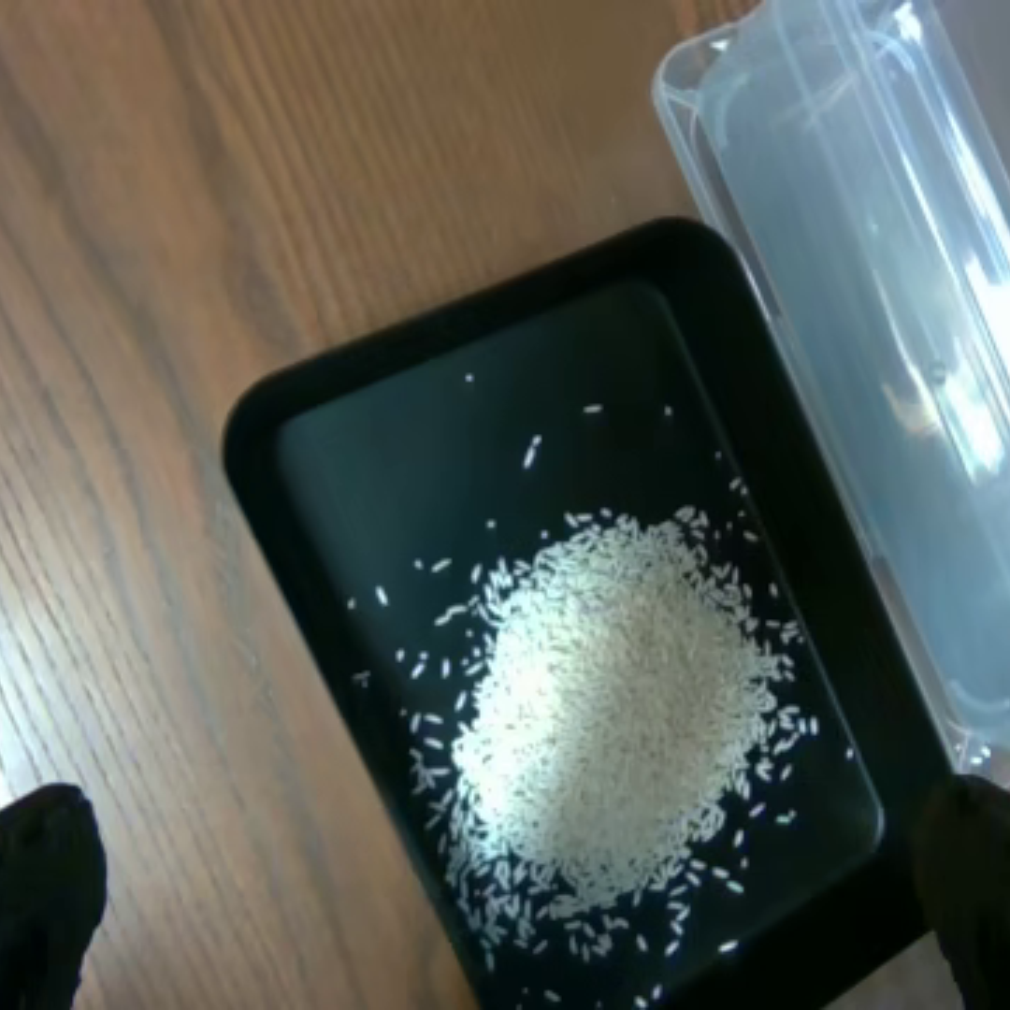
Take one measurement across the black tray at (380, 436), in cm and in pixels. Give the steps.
True size ≈ 18.9 cm
Edge pixels: (367, 764), (859, 559)
Apparent size = √((859 − 367)² + (764 − 559)²) = 533 px
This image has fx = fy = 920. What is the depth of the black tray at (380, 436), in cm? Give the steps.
Depth = focal length × true size ÷ apparent size = 920 × 18.9 ÷ 533 = 32.6 cm
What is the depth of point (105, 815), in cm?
28.6
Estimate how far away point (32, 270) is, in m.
0.285
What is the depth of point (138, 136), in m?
0.294
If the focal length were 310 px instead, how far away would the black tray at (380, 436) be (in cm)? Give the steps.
Depth = focal length × true size ÷ apparent size = 310 × 18.9 ÷ 533 = 11.0 cm
